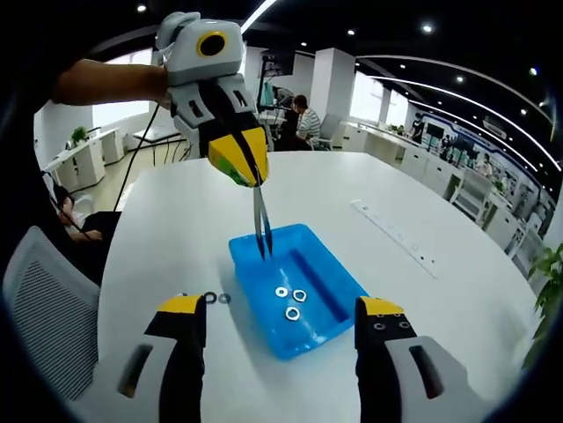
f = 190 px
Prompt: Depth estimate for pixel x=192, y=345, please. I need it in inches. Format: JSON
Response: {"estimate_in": 3}

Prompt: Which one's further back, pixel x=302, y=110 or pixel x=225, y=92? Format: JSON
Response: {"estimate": "pixel x=302, y=110"}

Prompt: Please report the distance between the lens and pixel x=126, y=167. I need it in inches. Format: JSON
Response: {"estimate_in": 92}

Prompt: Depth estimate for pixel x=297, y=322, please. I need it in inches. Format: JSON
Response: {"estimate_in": 8}

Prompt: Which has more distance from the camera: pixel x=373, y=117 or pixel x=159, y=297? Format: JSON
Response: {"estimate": "pixel x=373, y=117"}

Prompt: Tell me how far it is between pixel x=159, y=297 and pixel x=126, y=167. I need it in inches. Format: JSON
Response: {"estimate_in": 138}

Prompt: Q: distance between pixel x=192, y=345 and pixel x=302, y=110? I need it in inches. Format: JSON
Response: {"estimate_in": 95}

